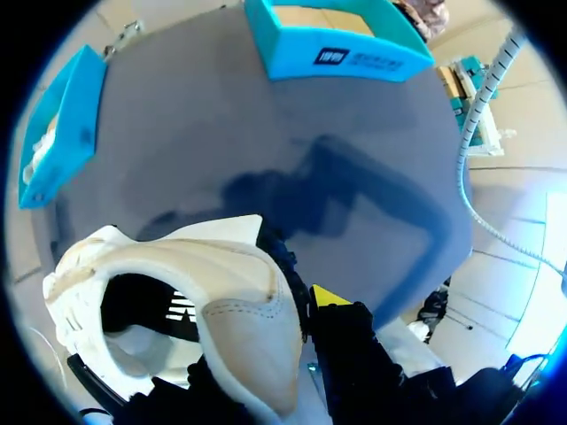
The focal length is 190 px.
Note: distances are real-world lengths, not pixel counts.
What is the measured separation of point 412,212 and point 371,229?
0.440ft

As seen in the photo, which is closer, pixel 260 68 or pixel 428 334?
pixel 260 68

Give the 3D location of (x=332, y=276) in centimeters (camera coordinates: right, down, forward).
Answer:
(7.3, 11.7, 35.2)

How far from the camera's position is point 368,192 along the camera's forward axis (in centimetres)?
35.2

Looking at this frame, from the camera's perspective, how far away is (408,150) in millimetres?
370

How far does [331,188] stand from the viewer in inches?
13.06

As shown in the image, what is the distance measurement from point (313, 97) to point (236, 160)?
0.190m

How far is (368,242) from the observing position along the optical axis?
365 millimetres

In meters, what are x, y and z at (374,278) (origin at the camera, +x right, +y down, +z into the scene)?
(0.177, 0.137, 0.380)

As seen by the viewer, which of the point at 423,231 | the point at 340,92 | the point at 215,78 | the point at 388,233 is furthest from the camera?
the point at 423,231

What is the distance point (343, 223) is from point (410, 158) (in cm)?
24.5

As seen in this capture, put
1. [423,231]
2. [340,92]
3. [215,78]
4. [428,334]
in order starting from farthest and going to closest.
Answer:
1. [428,334]
2. [423,231]
3. [340,92]
4. [215,78]

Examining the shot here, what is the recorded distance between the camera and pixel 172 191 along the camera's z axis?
0.266 meters

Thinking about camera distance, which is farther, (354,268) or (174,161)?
(354,268)

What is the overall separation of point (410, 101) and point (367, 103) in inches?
6.74

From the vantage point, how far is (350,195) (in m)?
0.342

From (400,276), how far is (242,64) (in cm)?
60.2

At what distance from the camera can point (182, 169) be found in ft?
0.874

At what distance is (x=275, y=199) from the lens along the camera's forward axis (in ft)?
1.018

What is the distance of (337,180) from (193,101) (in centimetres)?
31.0

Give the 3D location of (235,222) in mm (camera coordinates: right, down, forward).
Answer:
(-39, 3, 115)

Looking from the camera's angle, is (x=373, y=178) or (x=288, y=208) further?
(x=373, y=178)

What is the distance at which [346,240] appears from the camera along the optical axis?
35.1cm
